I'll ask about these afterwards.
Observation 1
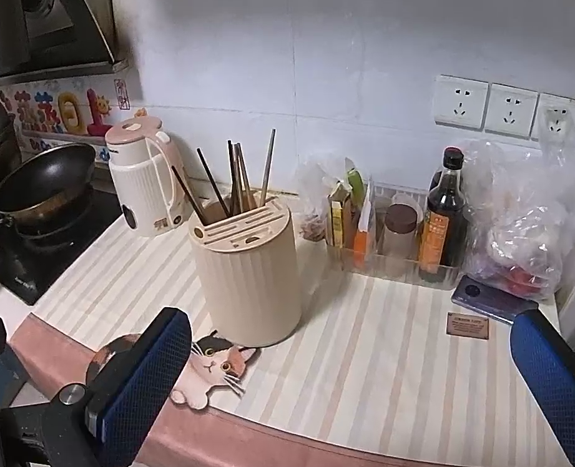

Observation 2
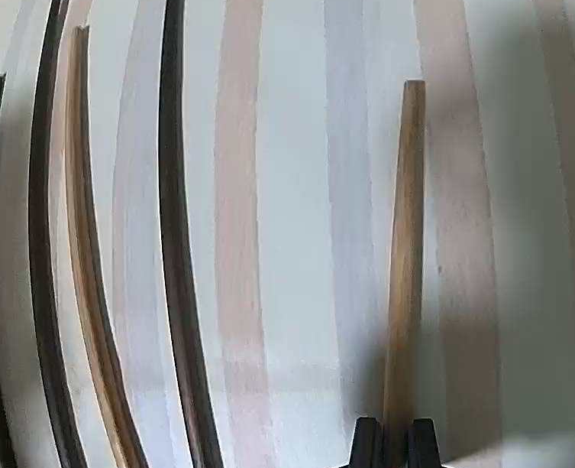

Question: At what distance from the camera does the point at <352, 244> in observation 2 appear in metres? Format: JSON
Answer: {"value_m": 0.135}

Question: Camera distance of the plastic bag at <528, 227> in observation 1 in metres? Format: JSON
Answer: {"value_m": 0.541}

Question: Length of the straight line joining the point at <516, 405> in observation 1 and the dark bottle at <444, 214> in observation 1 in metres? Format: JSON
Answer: {"value_m": 0.326}

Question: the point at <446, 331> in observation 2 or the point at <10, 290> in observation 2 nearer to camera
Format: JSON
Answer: {"value": "point at <446, 331> in observation 2"}

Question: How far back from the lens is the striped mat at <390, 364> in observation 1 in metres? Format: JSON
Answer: {"value_m": 0.548}

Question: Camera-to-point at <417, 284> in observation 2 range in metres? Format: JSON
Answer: {"value_m": 0.122}

